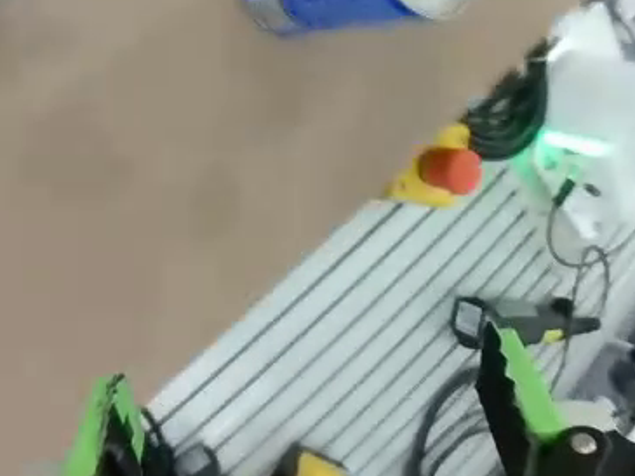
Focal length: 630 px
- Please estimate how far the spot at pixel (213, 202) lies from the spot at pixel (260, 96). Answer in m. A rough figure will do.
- 0.07 m
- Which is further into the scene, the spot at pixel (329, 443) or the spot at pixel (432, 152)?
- The spot at pixel (329, 443)
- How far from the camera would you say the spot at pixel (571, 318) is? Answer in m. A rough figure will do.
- 0.75 m
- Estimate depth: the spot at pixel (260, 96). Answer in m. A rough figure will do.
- 0.36 m
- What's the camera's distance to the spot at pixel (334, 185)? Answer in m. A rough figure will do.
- 0.40 m
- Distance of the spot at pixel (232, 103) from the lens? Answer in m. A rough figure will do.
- 0.35 m
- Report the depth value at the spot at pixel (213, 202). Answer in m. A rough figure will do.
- 0.36 m
